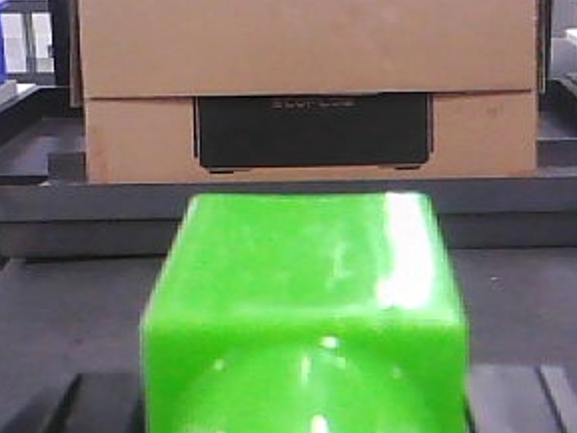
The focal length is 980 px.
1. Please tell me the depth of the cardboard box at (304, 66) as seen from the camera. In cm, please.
Its depth is about 98.6 centimeters.
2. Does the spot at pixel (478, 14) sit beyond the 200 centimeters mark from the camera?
no
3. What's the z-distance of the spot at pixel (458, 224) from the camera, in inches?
Roughly 39.9 inches from the viewpoint.
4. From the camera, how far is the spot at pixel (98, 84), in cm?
That's 99.0 centimeters.
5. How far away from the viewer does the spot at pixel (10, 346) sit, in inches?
33.5 inches or so.
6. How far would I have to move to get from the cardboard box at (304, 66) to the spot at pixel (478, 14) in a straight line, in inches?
About 7.1 inches apart.
